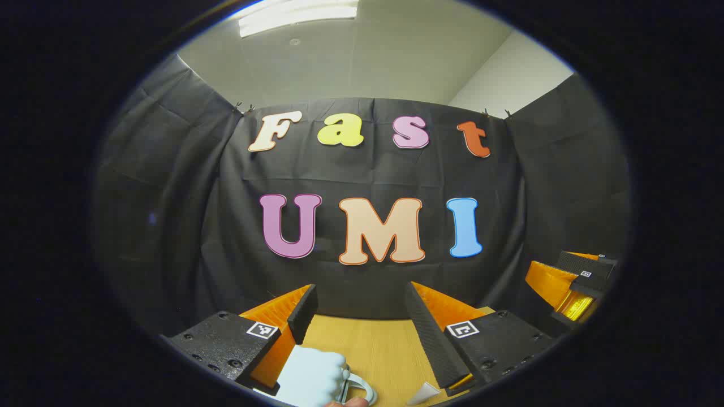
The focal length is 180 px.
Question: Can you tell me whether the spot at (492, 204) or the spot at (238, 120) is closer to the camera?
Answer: the spot at (492, 204)

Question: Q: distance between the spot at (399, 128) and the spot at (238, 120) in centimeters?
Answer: approximately 100.7 cm

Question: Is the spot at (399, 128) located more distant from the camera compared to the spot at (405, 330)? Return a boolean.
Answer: true

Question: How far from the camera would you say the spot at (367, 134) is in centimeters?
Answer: approximately 77.1 cm

